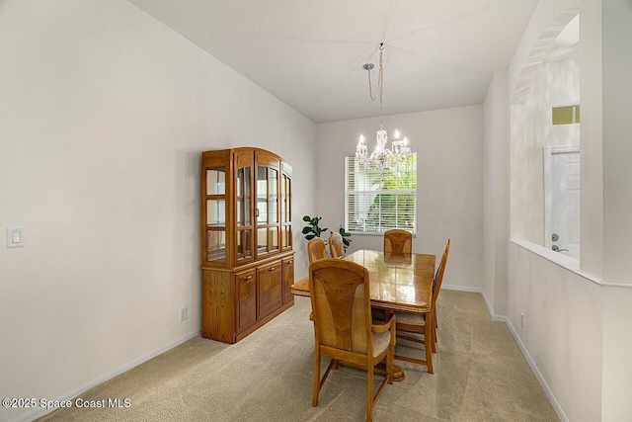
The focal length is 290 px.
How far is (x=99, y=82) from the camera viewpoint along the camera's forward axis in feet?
7.00

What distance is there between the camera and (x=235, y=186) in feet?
9.52

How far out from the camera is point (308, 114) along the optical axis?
5.12 metres

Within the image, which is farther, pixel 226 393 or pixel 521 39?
pixel 521 39

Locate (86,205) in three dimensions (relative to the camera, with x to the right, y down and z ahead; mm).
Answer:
(-1661, -43, 2070)

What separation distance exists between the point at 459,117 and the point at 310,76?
2.70m

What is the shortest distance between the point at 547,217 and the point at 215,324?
3.87 m

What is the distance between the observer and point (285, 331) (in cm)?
312

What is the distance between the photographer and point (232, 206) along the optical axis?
285 cm

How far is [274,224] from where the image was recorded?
3566mm

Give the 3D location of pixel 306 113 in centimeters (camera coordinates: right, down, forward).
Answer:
(-17, -173, 507)

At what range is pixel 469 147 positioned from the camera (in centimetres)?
468

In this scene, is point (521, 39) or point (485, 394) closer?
point (485, 394)

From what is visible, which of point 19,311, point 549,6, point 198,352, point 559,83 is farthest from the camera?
point 559,83

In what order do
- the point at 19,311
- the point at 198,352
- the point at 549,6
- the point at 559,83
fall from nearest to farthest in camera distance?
the point at 19,311
the point at 549,6
the point at 198,352
the point at 559,83

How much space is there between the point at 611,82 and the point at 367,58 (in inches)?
88.1

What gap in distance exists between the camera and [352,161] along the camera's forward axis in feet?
18.1

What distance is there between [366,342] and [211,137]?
8.54 feet

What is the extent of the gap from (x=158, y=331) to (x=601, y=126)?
343 centimetres

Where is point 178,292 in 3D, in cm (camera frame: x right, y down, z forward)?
(-134, 79, 278)

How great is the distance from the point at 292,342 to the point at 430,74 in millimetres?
3494

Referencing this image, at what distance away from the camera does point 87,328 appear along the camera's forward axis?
6.82 ft

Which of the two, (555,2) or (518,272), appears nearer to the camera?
(555,2)
